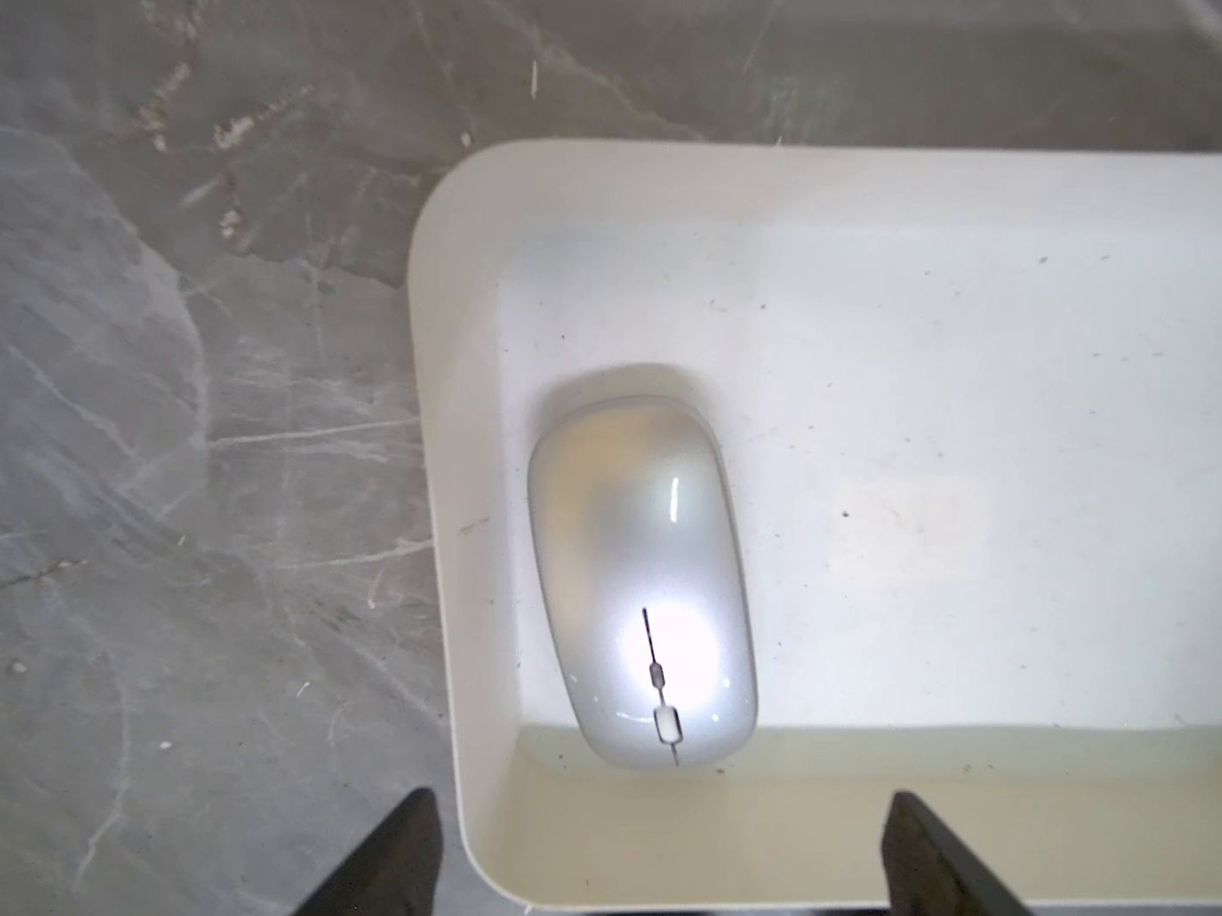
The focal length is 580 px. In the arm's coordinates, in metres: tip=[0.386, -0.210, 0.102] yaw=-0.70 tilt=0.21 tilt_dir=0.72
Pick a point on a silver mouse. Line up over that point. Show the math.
Silver mouse: at (632, 516)
Going straight down, the gripper lands at: (640, 626)
Offset right in the image ≈ -0.002 m
Offset up in the image ≈ 0.029 m
Image right, in the arm's axes = (cos(yaw), sin(yaw)) = (cos(-0.70), sin(-0.70)) = (0.765, -0.644)
Image up, in the arm's axes = (-sin(yaw), cos(yaw)) = (0.644, 0.765)
Move = offset right × image right + offset up × image up = -0.002 × (0.765, -0.644) + 0.029 × (0.644, 0.765) = (0.017, 0.023) m
Goal = tip + move = (0.386, -0.210) + (0.017, 0.023) = (0.403, -0.187) m
Length of the move = √(0.017² + 0.023²) = 0.029 m
Lined up already (within 0.02 m)? 0.029 ≥ 0.02, so no
